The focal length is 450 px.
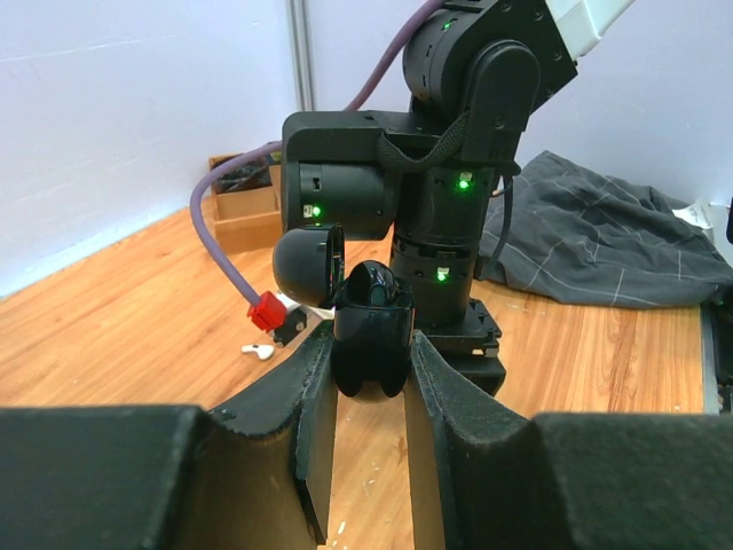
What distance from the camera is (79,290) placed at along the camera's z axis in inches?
21.02

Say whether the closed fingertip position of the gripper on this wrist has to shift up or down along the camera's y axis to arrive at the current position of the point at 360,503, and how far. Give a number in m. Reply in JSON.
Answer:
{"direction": "down", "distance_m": 0.138}

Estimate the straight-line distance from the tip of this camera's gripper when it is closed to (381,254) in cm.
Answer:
43.5

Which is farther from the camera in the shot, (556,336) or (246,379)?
(556,336)

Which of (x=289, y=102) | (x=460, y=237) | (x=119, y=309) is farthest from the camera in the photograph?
(x=289, y=102)

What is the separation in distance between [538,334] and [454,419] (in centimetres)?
40.8

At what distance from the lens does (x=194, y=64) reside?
701mm

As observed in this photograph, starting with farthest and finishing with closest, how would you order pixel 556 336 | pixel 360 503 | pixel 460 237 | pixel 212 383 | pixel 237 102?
1. pixel 237 102
2. pixel 556 336
3. pixel 212 383
4. pixel 360 503
5. pixel 460 237

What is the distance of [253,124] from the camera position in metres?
0.846

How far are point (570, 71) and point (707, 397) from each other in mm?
317

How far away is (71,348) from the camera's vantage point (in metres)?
0.448

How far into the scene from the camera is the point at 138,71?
2.057 ft

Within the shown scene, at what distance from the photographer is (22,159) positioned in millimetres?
534

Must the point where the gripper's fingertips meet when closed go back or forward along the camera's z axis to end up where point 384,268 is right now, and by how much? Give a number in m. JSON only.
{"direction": "back", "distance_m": 0.030}

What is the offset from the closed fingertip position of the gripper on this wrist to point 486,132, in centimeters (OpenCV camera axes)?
(5.6, -9.0, 7.0)

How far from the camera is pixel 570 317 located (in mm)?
468

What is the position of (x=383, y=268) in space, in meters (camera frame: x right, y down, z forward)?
(0.003, -0.003, 0.119)

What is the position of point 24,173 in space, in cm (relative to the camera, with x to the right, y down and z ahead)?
(-42.7, -12.9, 54.0)

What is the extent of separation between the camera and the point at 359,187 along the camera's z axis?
0.235m

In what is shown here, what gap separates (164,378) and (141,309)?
0.404 feet

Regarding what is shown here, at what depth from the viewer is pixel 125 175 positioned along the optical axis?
2.139 feet

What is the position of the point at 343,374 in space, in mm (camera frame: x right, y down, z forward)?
(-7, 23, 109)

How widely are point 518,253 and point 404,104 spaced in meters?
0.464

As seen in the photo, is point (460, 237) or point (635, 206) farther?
point (635, 206)

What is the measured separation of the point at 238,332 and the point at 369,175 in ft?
0.943

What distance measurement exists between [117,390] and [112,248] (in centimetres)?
29.1

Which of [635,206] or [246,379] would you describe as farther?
[635,206]
